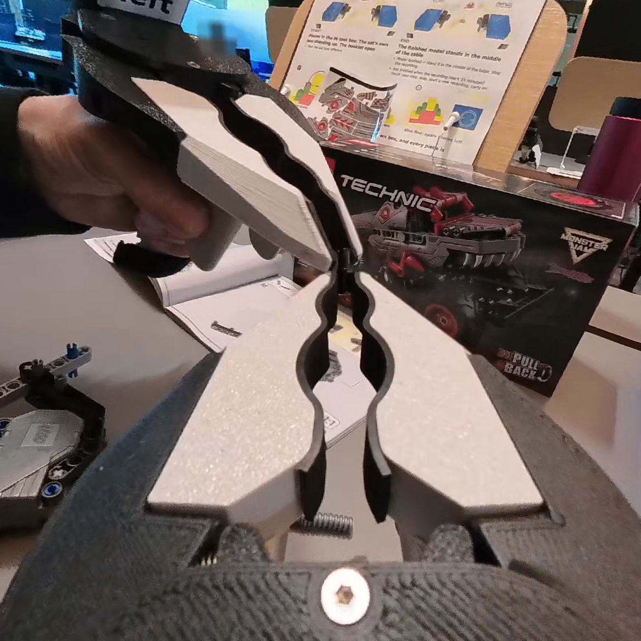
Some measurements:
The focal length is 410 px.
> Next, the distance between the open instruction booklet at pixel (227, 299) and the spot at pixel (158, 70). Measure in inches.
9.0 in
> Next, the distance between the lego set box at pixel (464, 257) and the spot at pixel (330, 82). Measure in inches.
12.4 in
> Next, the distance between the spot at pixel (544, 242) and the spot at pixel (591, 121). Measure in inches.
58.0 in
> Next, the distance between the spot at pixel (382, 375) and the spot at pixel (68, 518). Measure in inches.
2.5 in
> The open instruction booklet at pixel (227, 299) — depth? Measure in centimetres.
38.0 cm
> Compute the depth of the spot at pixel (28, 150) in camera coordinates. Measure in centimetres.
20.5 cm
